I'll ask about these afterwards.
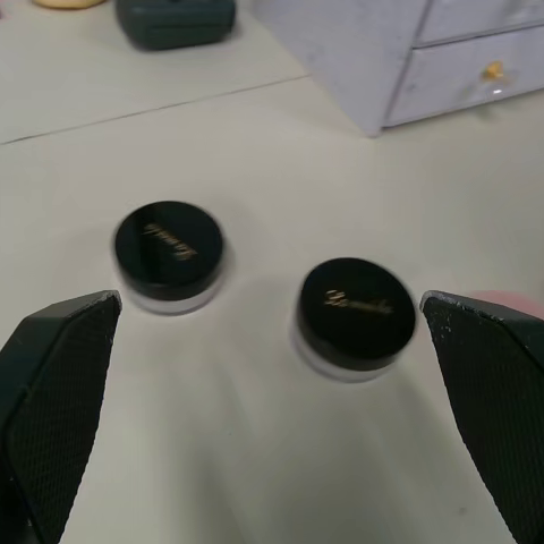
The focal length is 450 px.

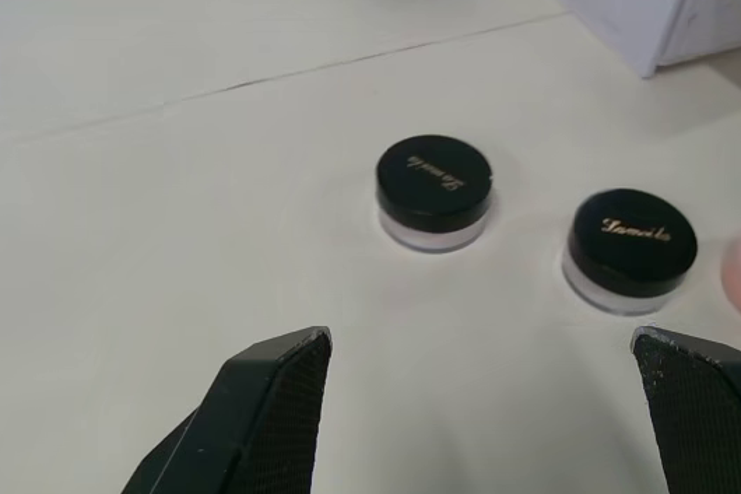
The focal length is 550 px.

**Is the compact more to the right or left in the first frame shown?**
left

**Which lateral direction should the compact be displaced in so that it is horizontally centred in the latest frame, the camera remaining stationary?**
left

